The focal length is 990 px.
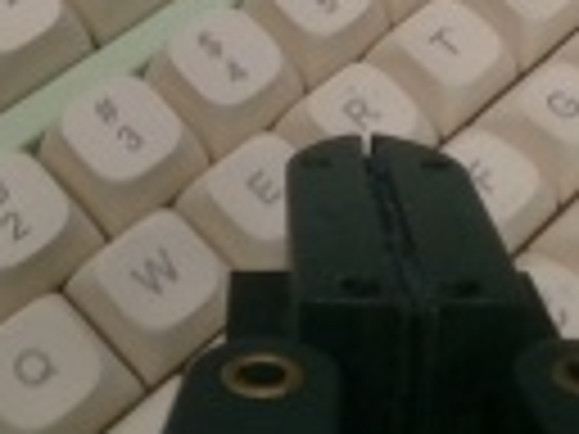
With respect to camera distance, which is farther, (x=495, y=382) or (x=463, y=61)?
(x=463, y=61)

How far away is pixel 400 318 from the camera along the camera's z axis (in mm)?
75

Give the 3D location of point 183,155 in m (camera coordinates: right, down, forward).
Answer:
(-0.015, -0.009, 0.135)

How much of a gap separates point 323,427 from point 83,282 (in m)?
0.068

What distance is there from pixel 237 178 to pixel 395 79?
0.102ft

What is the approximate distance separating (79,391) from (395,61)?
67mm

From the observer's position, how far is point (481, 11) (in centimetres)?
15.4

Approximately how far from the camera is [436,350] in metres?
0.075

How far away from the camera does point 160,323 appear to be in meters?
0.123

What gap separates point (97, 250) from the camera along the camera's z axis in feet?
0.430

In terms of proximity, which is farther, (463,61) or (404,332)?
(463,61)

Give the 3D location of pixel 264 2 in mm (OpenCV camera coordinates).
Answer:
(-4, -32, 146)

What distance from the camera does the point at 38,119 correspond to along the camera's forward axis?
0.140 meters

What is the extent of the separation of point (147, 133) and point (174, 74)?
0.010m

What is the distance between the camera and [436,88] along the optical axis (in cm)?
14.5

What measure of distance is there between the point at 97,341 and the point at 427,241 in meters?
0.056

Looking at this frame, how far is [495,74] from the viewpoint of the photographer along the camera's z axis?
0.487 feet

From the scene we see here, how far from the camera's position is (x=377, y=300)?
0.247 ft

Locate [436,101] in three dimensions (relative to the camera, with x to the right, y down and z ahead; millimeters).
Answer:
(22, -17, 145)

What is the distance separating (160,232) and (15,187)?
0.020 meters
